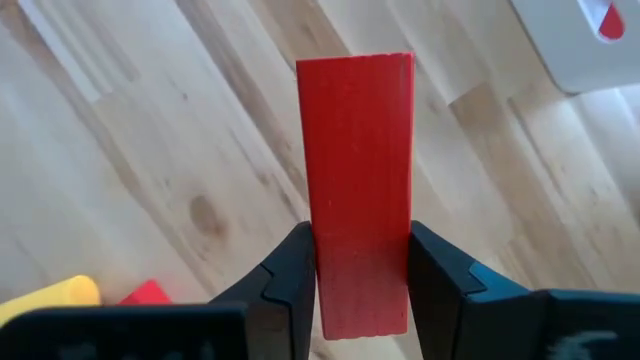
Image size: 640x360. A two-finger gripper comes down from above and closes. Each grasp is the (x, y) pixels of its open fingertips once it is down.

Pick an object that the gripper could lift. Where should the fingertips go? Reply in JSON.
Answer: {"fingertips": [[145, 311], [157, 269]]}

